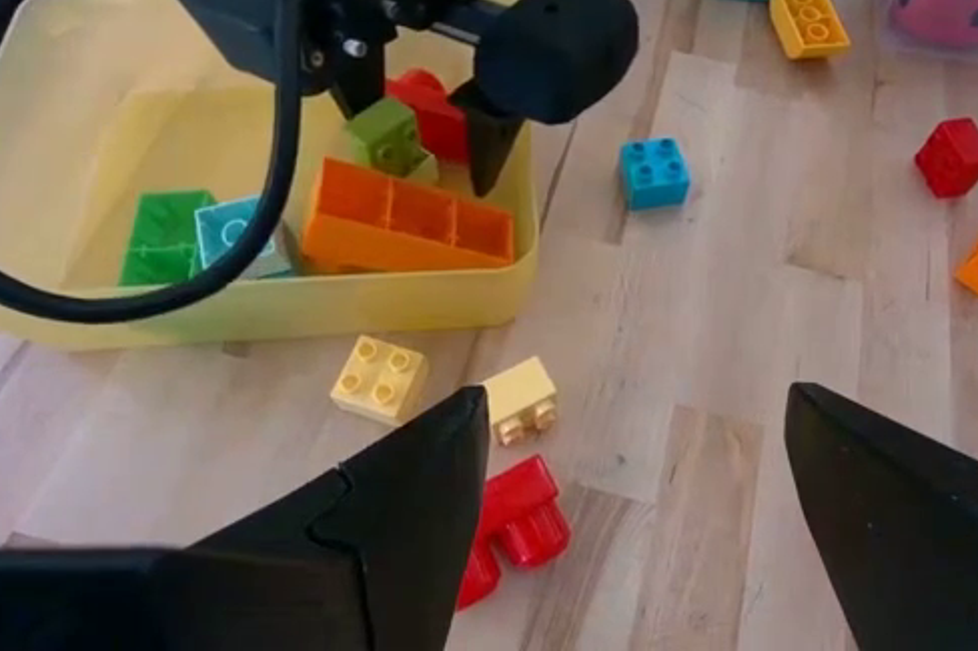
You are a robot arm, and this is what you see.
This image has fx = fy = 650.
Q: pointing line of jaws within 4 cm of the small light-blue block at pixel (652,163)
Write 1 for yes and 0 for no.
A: 1
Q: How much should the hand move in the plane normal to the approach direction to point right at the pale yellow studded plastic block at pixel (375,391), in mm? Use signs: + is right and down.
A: -103, 82
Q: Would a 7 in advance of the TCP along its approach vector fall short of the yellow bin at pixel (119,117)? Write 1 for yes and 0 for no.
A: 1
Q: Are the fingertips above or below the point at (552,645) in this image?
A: above
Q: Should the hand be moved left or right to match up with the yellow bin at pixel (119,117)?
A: left
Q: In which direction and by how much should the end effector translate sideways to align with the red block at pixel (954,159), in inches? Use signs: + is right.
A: 7.6
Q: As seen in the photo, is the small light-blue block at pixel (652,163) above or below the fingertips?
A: above
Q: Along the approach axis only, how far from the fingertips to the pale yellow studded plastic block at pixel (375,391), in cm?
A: 15.7
